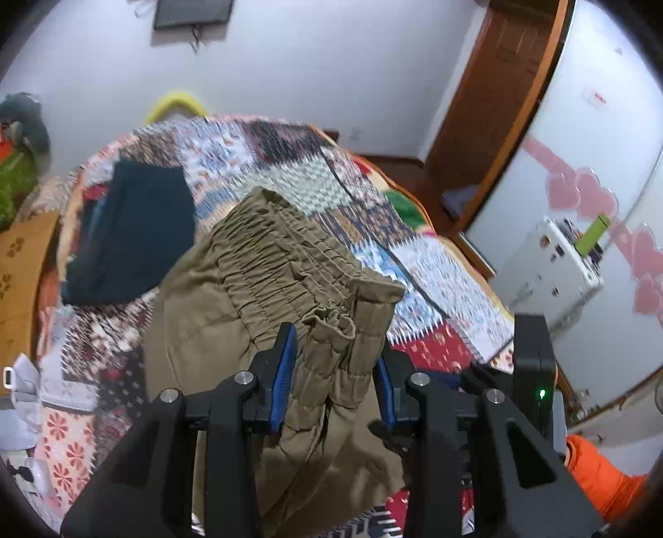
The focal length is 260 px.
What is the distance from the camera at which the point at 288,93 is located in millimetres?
1297

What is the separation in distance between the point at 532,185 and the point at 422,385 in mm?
1407

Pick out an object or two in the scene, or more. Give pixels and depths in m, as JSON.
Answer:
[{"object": "folded dark navy garment", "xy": [132, 231], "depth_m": 0.339}, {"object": "white cabinet", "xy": [546, 269], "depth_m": 0.714}, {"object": "wooden door", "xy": [497, 83], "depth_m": 1.308}]

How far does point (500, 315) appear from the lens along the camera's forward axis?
0.361m

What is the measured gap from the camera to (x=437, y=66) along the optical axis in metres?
1.501

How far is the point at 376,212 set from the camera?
541 millimetres

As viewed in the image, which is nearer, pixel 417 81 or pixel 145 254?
pixel 145 254

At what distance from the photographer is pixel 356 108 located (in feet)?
5.242

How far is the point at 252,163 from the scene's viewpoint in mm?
597

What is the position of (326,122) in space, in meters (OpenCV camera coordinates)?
(-0.045, -1.018, 1.594)

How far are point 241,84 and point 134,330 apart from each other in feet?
4.734

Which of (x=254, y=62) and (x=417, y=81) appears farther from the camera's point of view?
(x=417, y=81)

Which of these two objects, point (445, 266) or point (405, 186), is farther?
point (405, 186)

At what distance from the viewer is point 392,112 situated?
1.765m

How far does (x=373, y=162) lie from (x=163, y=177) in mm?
1935

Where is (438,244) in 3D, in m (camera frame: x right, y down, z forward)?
(0.201, -0.042, 0.457)

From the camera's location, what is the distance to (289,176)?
1.973ft

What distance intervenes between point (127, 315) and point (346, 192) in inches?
20.31
